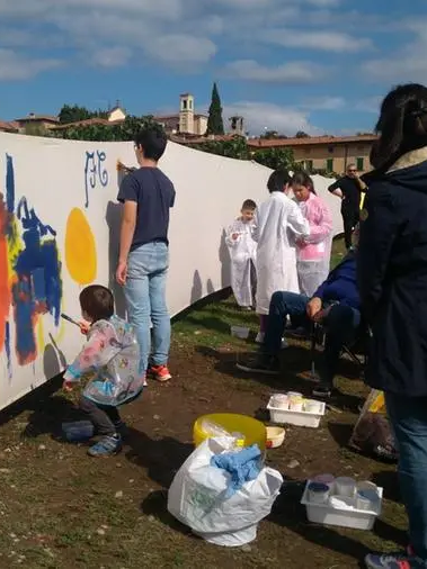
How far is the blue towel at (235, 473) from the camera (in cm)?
324.2
